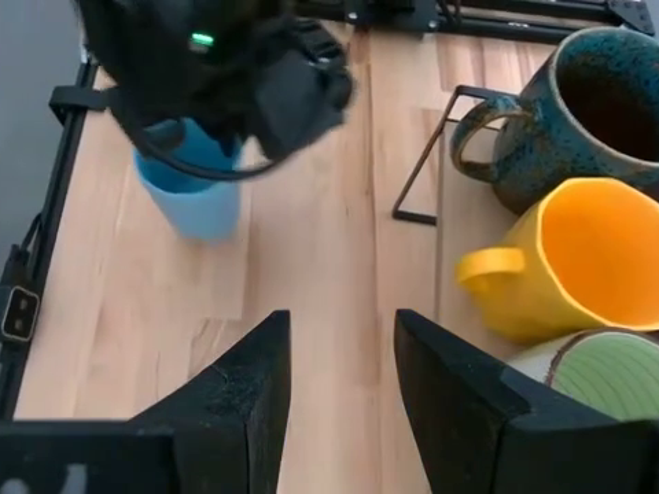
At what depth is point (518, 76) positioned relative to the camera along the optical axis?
0.613m

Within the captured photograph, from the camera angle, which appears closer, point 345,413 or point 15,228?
point 345,413

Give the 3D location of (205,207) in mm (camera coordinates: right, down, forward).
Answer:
(-108, -34, 382)

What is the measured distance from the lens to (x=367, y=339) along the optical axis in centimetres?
45.1

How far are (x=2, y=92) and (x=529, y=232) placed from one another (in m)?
1.709

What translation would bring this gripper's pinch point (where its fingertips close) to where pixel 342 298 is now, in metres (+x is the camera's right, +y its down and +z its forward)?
(0.009, 0.034, 0.354)

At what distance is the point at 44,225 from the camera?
1.456 feet

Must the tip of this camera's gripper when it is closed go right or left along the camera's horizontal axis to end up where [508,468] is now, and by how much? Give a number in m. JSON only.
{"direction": "right", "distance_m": 0.020}

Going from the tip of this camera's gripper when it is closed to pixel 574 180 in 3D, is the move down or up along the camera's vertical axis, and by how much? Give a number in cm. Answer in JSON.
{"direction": "up", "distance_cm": 5.6}

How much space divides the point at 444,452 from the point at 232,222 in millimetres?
397

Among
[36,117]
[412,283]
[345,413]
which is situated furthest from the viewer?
[36,117]

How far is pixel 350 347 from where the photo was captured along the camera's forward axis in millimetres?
446

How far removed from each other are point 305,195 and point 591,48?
0.294 meters

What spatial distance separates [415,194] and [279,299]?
0.202 m

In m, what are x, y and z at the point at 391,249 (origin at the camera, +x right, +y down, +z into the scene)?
(0.068, 0.002, 0.492)

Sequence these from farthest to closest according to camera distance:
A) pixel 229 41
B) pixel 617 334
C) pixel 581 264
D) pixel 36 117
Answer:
pixel 36 117 > pixel 581 264 > pixel 229 41 > pixel 617 334

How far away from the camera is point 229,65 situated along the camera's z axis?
0.849 feet

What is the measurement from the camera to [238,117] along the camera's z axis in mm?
290

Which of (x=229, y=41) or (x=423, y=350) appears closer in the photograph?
(x=423, y=350)

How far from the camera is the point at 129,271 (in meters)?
0.441

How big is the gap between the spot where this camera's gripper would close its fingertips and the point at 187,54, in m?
0.159

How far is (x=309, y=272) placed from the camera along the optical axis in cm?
46.8

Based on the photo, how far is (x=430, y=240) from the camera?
50.3cm

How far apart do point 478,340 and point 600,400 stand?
0.092 metres

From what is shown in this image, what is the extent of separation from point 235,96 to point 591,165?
8.33 inches

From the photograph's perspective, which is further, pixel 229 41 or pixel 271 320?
pixel 229 41

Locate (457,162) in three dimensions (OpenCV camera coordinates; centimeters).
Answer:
(9.5, -6.2, 33.5)
